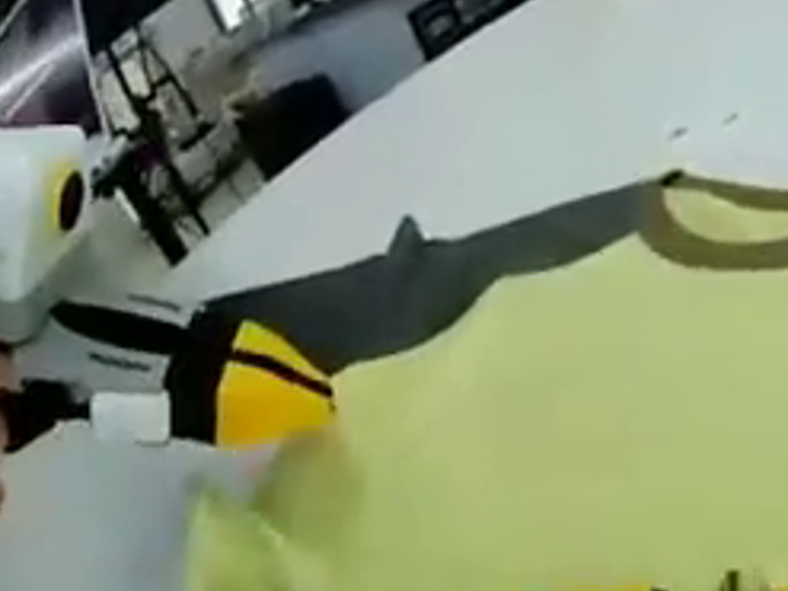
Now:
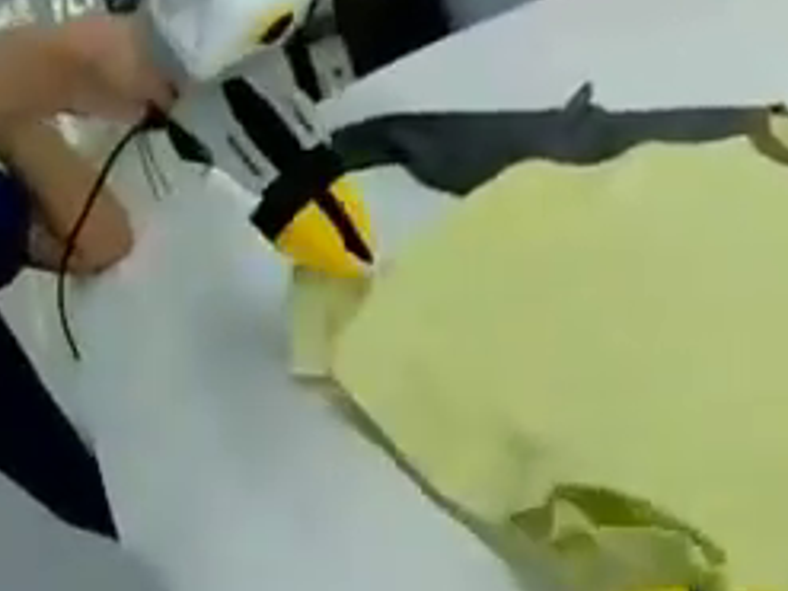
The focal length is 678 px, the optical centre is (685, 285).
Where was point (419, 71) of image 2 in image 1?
[255, 223]
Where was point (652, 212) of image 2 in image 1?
[474, 430]
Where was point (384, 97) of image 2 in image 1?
[217, 267]
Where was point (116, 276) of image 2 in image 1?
out of view
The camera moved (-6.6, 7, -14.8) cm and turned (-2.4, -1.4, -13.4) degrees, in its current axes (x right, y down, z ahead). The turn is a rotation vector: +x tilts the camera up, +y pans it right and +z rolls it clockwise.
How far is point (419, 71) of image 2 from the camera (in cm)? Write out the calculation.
Same point in image 1: (255, 223)
Lens distortion: too large to triangulate
Estimated depth ≈ 70.5 cm
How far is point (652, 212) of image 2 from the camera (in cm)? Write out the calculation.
Same point in image 1: (474, 430)
Lens distortion: too large to triangulate
Estimated depth ≈ 40.4 cm
